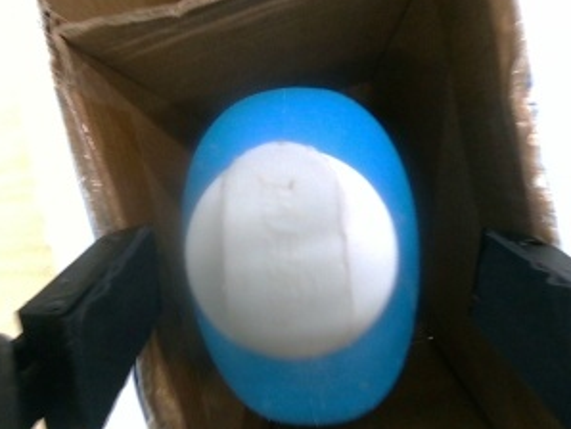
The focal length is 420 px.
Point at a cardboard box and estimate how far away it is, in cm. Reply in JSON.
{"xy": [165, 52], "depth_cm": 11.6}
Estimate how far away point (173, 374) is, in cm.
10.1
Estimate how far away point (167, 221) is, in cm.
12.9
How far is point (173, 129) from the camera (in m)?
0.155
